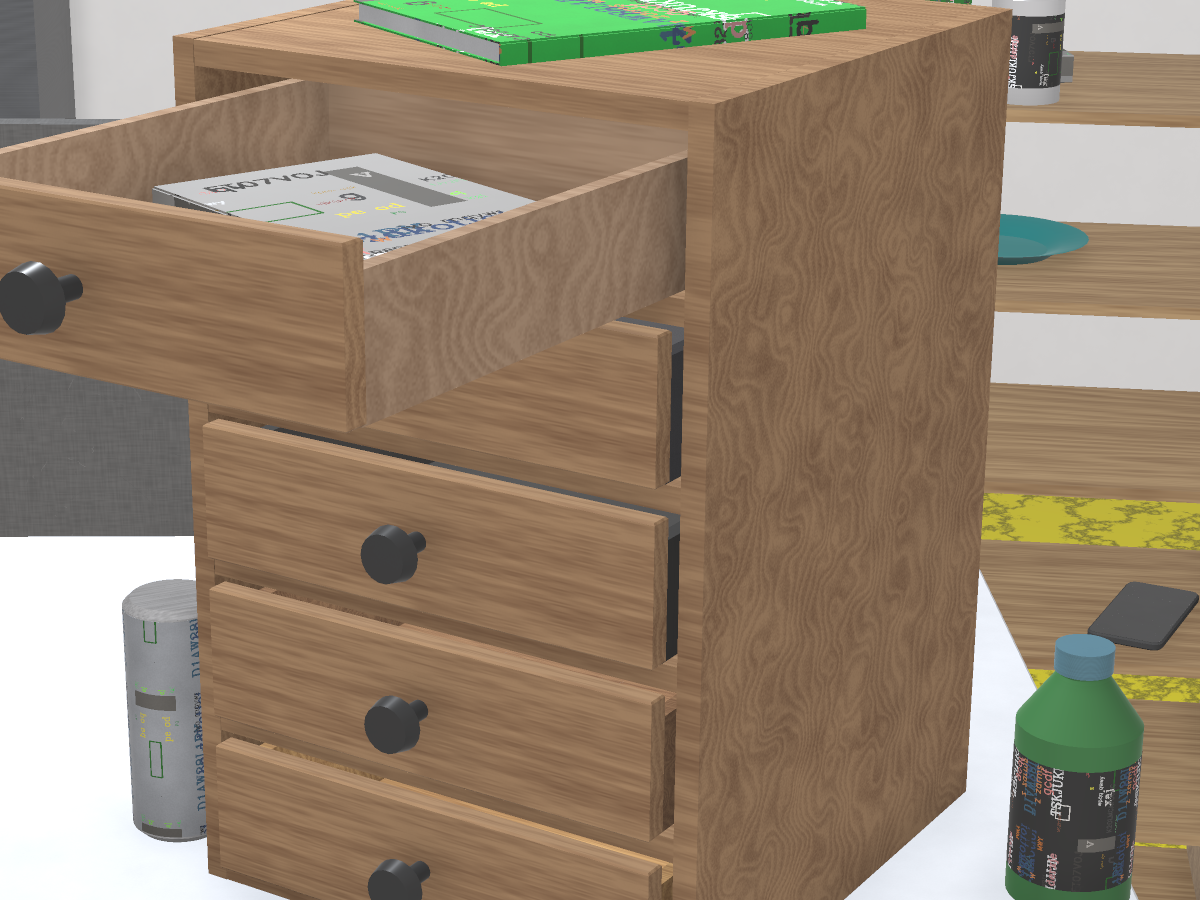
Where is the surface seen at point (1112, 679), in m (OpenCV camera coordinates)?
(0.259, 0.116, 1.314)

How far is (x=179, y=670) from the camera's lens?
1.360m

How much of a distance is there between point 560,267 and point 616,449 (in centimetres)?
12.6

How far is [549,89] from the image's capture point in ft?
3.670

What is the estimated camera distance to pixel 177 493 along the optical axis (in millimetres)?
1929

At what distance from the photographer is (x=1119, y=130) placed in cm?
422.7

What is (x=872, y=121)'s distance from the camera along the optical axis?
120.7cm

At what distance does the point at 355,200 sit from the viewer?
1155 mm

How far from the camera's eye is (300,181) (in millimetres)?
1190

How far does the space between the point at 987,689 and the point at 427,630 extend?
38.2cm

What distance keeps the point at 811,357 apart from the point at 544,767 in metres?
0.226

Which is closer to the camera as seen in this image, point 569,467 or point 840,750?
point 569,467

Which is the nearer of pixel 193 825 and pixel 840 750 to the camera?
pixel 840 750

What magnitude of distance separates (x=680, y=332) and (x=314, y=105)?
228 mm

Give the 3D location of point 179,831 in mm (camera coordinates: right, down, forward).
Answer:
(-225, 204, 1389)

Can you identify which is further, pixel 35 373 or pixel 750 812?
pixel 35 373

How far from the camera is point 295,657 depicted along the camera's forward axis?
1272 mm
